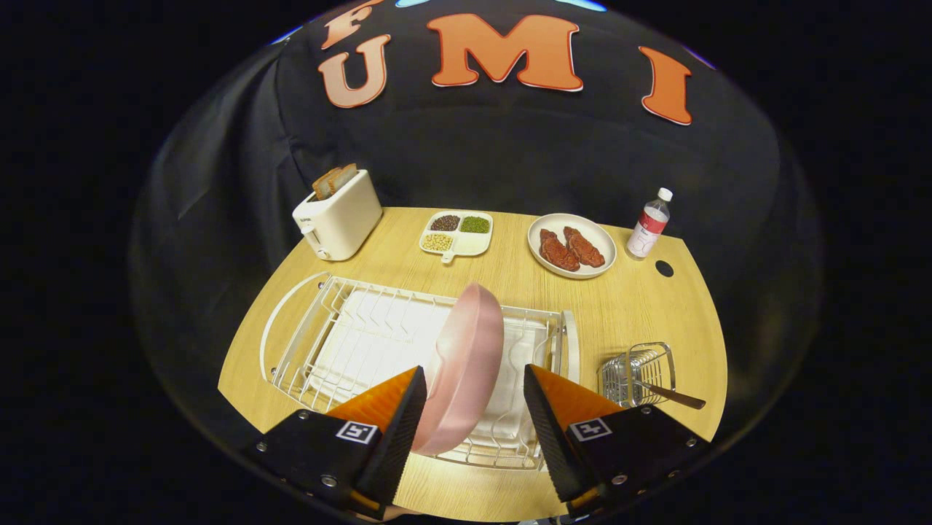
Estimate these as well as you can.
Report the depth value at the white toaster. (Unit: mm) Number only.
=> 404
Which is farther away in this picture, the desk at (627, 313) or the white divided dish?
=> white divided dish
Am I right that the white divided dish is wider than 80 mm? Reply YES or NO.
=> YES
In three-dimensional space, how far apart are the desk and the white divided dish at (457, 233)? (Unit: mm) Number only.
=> 385
